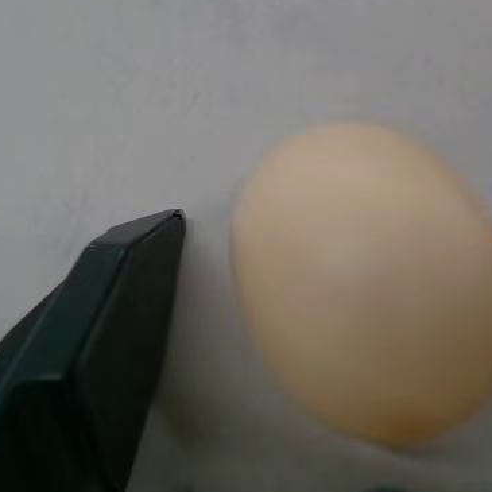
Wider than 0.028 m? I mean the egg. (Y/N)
Y.
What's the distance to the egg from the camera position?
0.075 m.
